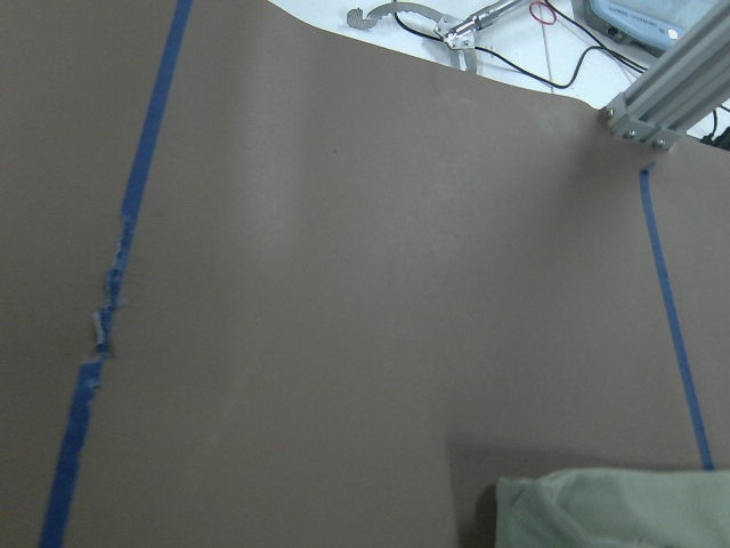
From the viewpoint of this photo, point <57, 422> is 25.6 cm away.
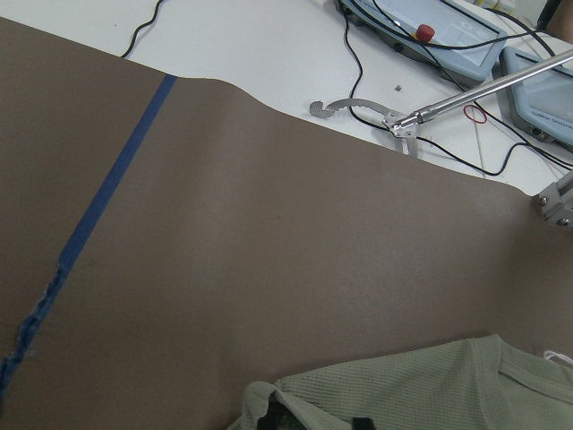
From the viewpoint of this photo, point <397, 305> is 30.0 cm away.
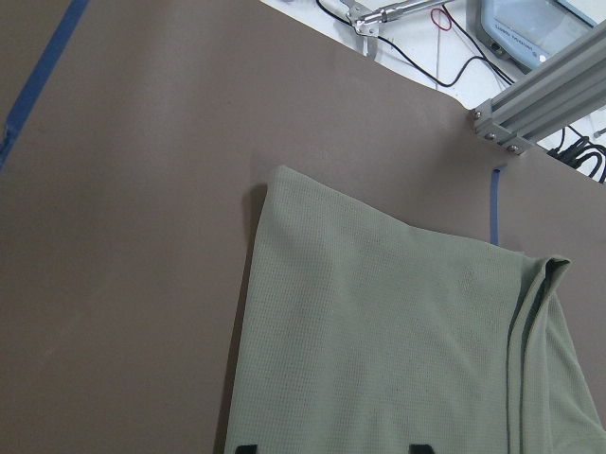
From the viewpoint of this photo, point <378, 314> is 33.9 cm away.
